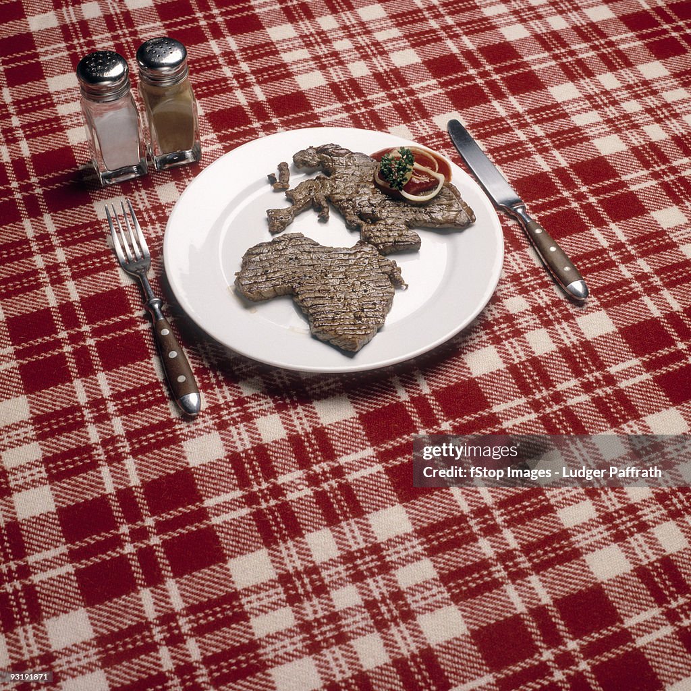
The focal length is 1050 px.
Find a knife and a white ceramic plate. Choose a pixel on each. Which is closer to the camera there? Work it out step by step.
Knife: pixel (518, 212), depth ≈ 81.2 cm
White ceramic plate: pixel (279, 320), depth ≈ 72.5 cm
Comparison: 72.5 < 81.2
Closer to the camera: white ceramic plate
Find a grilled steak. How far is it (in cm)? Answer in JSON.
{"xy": [366, 202], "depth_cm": 77.5}
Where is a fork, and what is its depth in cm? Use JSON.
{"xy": [162, 327], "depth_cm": 73.2}
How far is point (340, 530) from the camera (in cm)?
67.2
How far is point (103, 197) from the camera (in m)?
0.819
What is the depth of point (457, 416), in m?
0.717
